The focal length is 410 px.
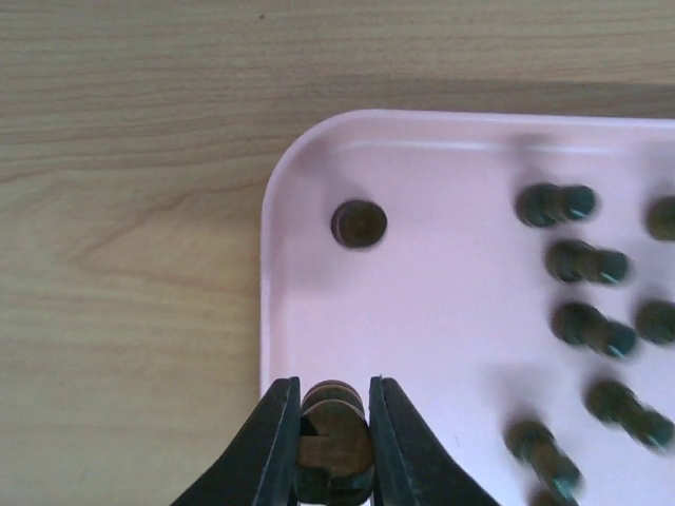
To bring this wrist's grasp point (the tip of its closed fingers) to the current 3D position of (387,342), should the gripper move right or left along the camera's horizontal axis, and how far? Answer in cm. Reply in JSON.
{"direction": "right", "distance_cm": 1.8}

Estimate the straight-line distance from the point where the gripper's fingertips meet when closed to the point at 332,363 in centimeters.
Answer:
4.9

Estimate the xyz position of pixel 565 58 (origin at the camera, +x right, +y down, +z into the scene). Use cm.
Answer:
(8.0, -6.7, 14.0)

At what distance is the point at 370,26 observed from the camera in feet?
0.453

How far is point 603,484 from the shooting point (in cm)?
14.9

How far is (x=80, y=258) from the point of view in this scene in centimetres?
14.2

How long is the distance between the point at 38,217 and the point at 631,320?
21.0 cm

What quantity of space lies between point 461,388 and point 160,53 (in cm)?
15.5

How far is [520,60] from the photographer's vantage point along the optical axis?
140 mm

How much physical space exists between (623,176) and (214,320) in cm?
15.0

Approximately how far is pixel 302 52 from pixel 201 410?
0.129m

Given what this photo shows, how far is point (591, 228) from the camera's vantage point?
0.142 m

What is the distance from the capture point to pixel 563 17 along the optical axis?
0.455ft

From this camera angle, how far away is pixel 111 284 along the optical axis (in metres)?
0.143

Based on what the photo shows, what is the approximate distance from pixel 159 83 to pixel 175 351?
0.302 feet

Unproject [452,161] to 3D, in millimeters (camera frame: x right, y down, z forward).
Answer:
(40, -32, 139)

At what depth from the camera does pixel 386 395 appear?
0.077 metres

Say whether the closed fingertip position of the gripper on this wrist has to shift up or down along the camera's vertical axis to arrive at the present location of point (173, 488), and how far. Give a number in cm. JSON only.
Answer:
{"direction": "down", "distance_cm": 5.0}

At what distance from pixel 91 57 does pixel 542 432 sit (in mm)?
199

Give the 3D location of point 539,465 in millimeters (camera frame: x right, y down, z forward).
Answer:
(65, 66, 128)

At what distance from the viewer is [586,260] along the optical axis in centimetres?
12.3

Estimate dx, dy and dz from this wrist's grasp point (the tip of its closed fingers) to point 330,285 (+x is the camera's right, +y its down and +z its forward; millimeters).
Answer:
(-2, -24, 46)
